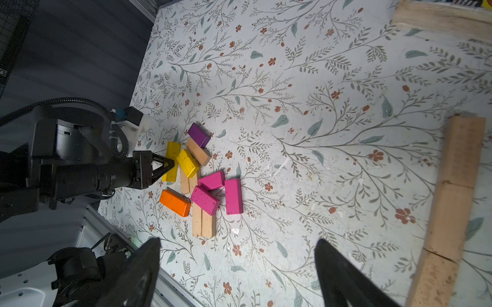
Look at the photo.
> Quick one: left or right to line the gripper up with the orange block @ x=173, y=200?
A) left
B) right
A
> Vertically in the frame, which direction is the purple block @ x=197, y=133 from the orange block @ x=173, y=200: down or up?
A) down
B) up
B
> As pictured, are the gripper fingers to the right or the left of the yellow block @ x=190, y=166?
A) left
B) right
B
